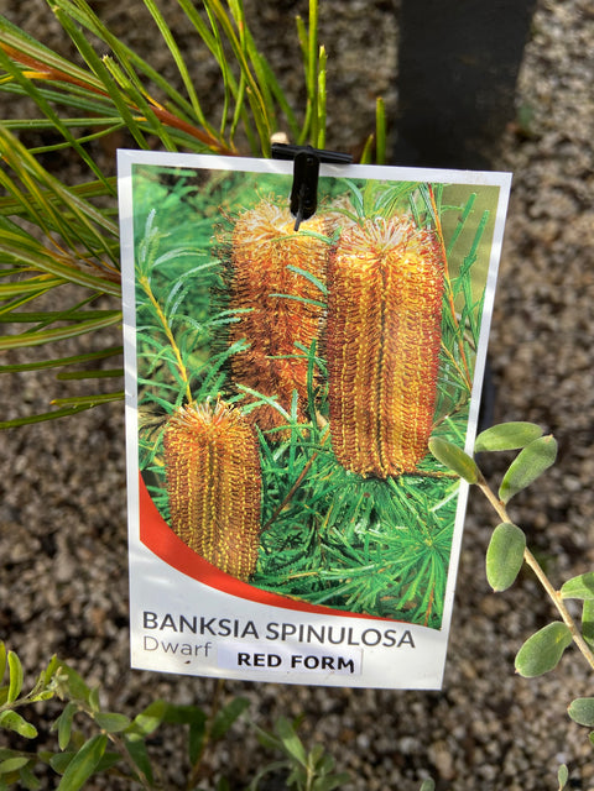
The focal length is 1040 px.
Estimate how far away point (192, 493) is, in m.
0.29
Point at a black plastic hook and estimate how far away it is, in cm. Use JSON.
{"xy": [306, 176], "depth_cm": 25.2}
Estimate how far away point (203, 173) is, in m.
0.26
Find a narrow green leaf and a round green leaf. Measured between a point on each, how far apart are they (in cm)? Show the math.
Narrow green leaf: at (529, 466), depth ≈ 24.3 cm
Round green leaf: at (505, 555), depth ≈ 23.9 cm
Gap in the image plane ≈ 2.1 cm
Depth gap = 24.3 − 23.9 = 0.4 cm
Distance = √(gap in the image plane² + depth gap²) = √(2.1² + 0.4²) = 2.1 cm
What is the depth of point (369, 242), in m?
0.26
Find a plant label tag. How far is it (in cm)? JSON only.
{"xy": [301, 414], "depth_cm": 27.7}
